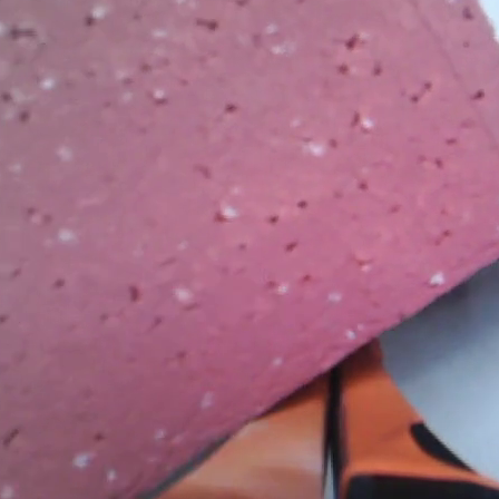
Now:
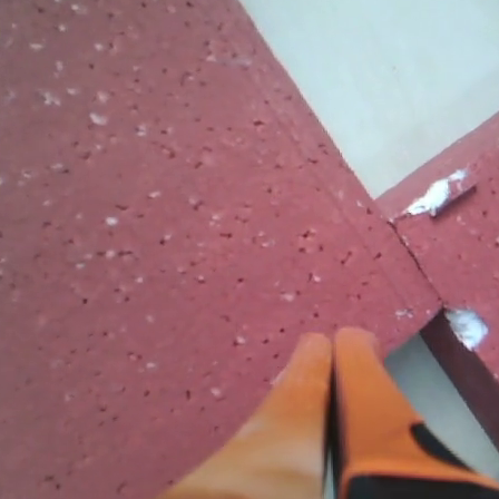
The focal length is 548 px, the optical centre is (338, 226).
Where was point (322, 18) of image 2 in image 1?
out of view
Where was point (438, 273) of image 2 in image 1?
out of view
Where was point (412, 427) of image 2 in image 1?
on the gripper
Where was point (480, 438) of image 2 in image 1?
out of view
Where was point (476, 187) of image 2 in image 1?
out of view
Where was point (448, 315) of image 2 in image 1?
out of view
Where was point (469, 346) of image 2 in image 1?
out of view
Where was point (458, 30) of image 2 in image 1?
out of view
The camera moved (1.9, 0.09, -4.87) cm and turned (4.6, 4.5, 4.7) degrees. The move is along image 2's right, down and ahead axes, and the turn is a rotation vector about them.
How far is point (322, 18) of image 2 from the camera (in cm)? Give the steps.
In image 1: out of view, so can't triangulate
Estimated depth ≈ 19.3 cm
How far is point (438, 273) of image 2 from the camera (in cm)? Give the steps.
In image 1: out of view, so can't triangulate
Estimated depth ≈ 15.4 cm
